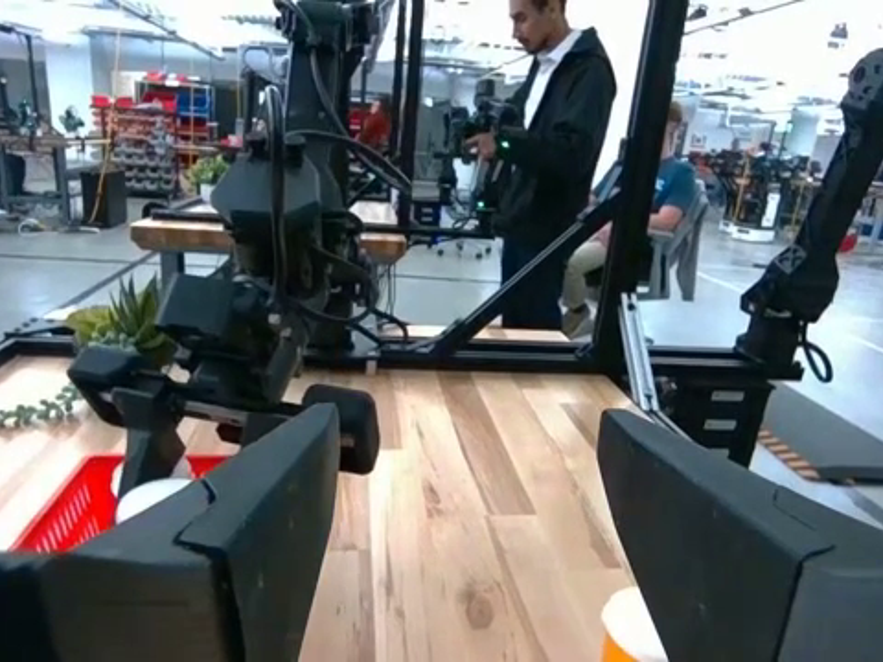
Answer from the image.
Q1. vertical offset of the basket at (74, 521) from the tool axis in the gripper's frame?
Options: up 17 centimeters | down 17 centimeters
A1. down 17 centimeters

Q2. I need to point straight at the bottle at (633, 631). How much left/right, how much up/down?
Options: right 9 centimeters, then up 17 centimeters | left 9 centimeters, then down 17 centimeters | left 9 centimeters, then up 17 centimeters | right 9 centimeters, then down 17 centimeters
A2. right 9 centimeters, then down 17 centimeters

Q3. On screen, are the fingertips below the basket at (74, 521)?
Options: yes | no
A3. no

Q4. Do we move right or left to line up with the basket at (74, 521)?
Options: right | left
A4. left

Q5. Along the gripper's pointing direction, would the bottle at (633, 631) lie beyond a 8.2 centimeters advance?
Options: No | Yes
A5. Yes

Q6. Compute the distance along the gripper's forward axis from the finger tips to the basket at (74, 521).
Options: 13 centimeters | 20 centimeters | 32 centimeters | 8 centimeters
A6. 20 centimeters

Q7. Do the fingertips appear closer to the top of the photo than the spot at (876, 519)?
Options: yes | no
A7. yes

